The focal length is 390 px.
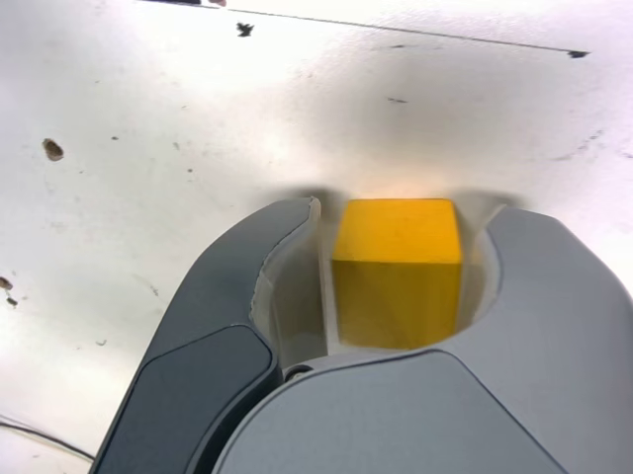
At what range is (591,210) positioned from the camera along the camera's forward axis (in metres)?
0.137

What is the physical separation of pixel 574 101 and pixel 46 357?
0.336 meters

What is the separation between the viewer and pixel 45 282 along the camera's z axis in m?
0.223

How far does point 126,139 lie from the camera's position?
0.158 meters

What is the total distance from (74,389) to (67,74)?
0.806ft

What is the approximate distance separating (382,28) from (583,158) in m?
0.079

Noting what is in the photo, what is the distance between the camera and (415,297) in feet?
0.398

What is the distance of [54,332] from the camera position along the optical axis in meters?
0.251

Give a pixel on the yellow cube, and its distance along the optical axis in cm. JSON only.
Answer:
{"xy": [399, 272], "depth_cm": 11.9}

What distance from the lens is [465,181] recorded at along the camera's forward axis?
14.0 centimetres

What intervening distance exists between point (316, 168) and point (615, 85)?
0.097 meters

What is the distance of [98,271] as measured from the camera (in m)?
0.208

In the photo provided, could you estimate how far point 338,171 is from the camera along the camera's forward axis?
148mm

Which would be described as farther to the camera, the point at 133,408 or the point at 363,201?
the point at 363,201

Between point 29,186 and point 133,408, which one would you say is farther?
point 29,186

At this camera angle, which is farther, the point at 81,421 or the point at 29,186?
the point at 81,421

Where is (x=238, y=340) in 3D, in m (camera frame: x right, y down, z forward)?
(-0.014, 0.020, 0.073)

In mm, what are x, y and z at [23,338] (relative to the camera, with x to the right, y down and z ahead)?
(-200, 69, 263)
